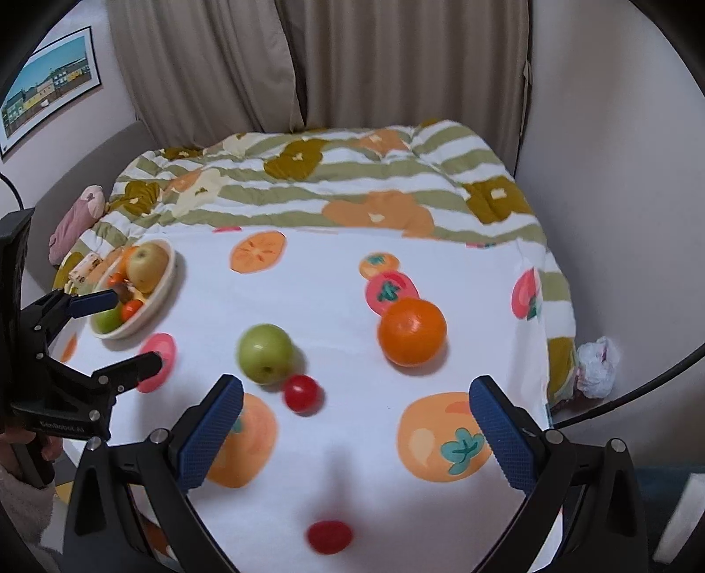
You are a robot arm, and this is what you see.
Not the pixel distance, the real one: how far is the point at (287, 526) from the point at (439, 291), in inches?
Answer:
11.1 inches.
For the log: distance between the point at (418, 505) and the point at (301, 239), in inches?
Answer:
13.5 inches.
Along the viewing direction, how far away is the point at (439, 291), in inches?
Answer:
11.5 inches.
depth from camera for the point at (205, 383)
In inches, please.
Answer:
9.7 inches.
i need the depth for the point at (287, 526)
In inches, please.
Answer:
6.3 inches.
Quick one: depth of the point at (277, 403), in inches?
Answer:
9.1 inches.
